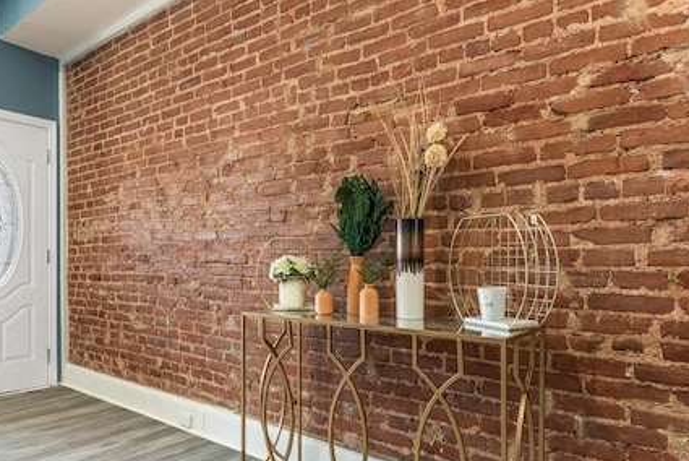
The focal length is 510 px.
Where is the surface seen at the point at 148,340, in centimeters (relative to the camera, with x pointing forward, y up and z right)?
(343, -77, -138)

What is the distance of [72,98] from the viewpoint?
423cm

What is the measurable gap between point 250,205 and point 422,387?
1.36 meters

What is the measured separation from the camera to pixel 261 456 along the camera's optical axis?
2.65m

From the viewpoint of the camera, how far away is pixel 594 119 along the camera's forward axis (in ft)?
5.98

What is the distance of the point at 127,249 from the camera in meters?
3.65

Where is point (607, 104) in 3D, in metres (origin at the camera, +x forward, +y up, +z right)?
(1.80, 0.41, 0.86)

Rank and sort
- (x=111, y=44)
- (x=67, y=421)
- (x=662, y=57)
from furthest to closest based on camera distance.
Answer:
(x=111, y=44) → (x=67, y=421) → (x=662, y=57)

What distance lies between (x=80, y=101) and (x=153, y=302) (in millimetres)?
1936

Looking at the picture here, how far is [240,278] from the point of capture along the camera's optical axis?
288 centimetres

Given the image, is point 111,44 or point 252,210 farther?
point 111,44

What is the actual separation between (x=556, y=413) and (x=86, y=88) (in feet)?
13.4

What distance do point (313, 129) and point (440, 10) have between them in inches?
30.6

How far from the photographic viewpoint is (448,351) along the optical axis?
82.1 inches

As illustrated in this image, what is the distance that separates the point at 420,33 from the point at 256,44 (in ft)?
3.41

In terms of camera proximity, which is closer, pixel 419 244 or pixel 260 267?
pixel 419 244

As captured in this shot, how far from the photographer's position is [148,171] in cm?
352

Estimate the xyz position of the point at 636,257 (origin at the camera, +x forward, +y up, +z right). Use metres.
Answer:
(1.72, -0.09, 0.93)

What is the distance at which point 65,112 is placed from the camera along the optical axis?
4.27m

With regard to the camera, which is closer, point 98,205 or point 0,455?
point 0,455

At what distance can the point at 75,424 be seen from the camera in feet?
10.2

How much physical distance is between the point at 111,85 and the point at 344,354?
2865 mm

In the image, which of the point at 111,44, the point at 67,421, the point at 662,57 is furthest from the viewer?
the point at 111,44
